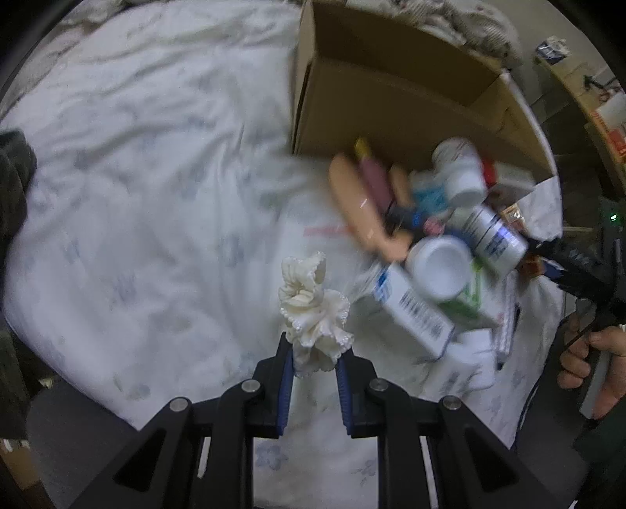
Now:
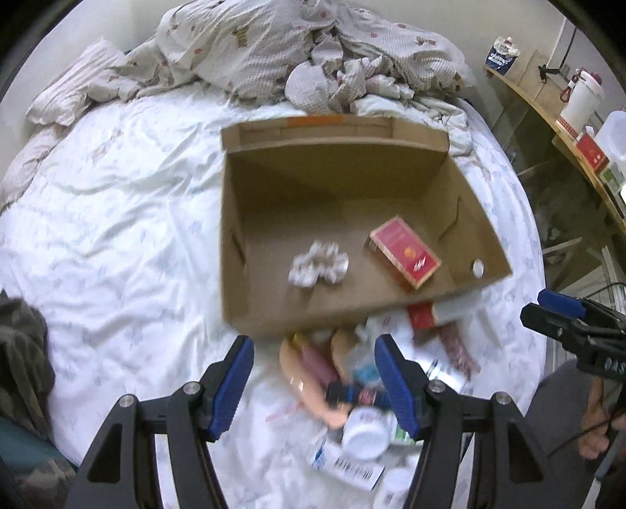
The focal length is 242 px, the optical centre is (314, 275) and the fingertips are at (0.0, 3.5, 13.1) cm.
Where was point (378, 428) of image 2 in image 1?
[462, 249]
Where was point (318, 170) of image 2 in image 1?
[387, 44]
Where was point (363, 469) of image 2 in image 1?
[432, 321]
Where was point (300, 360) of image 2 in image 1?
[355, 175]
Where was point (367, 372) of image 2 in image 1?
[435, 197]
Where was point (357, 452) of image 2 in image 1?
[433, 282]
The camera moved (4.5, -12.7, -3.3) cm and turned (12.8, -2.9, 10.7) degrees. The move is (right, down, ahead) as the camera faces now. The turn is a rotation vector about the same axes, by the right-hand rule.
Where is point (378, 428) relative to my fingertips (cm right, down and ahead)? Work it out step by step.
In image 1: (462, 249)
Lens distortion: too large to triangulate
Depth ≈ 15.8 cm
Right of the camera ≈ 5.1 cm
Down from the camera ≈ 12.1 cm
Offset = (right, down, depth) − fingertips = (5.1, 12.1, 15.8) − (0.0, 3.5, 13.1) = (5.1, 8.6, 2.7) cm
If I closed now, would that point be between the fingertips? no
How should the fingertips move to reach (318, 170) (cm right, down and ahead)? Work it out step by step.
In image 1: (387, 44)
Lens distortion: too large to triangulate
Depth ≈ 27.3 cm
Right of the camera ≈ 0.5 cm
Down from the camera ≈ -12.6 cm
Offset = (right, down, depth) − fingertips = (0.5, -12.6, 27.3) − (0.0, 3.5, 13.1) = (0.5, -16.1, 14.2) cm
If I closed now, would that point be between the fingertips? no
